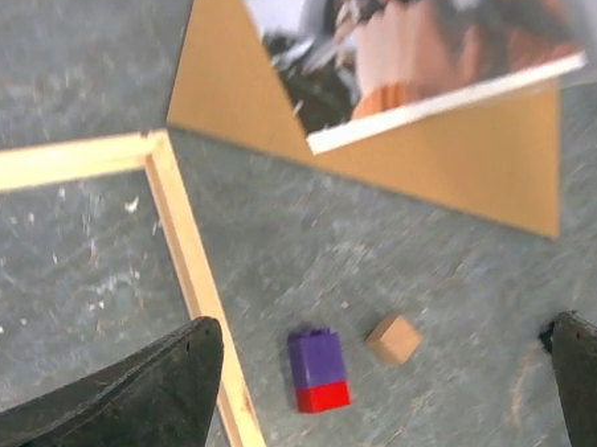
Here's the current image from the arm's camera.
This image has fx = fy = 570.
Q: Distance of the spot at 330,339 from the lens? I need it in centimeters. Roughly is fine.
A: 44 centimeters.
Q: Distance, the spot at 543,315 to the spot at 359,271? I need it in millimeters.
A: 213 millimeters.
